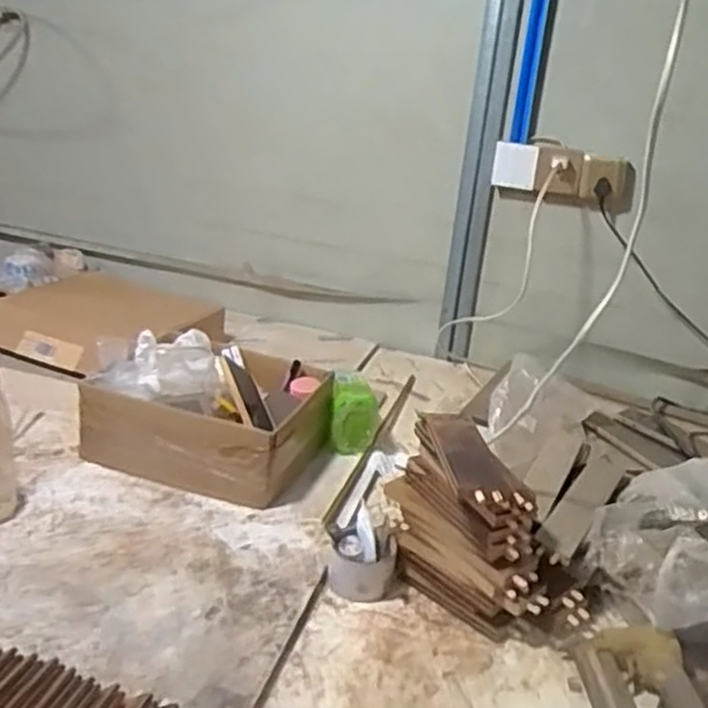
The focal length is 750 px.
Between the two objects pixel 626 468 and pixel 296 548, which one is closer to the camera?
pixel 296 548

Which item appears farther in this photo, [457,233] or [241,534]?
[457,233]

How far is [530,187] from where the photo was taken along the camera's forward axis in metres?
1.52

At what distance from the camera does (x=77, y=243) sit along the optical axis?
2.11 m

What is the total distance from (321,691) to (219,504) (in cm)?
35.3

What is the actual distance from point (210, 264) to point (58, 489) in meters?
0.96

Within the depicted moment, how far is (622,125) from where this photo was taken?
55.27 inches

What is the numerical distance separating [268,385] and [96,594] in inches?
17.57

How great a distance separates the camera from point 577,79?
1399mm

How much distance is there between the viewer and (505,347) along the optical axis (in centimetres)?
175.1

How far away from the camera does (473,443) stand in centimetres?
93.4

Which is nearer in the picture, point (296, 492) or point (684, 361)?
point (296, 492)

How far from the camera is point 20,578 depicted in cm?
94.0

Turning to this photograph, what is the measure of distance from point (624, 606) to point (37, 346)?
3.897ft

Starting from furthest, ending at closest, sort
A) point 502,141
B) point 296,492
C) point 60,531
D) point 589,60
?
point 502,141, point 589,60, point 296,492, point 60,531

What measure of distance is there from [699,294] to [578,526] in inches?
29.82

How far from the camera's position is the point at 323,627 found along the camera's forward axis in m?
0.92

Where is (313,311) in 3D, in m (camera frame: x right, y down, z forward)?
(-0.099, -0.108, 1.880)

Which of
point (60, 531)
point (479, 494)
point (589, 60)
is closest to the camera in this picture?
point (479, 494)

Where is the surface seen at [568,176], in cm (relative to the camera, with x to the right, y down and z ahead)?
(44.2, -36.5, 148.5)

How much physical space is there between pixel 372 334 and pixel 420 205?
0.34m

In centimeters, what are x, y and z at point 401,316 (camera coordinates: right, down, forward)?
(11.7, -9.2, 179.9)

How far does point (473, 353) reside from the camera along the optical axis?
1.78 metres
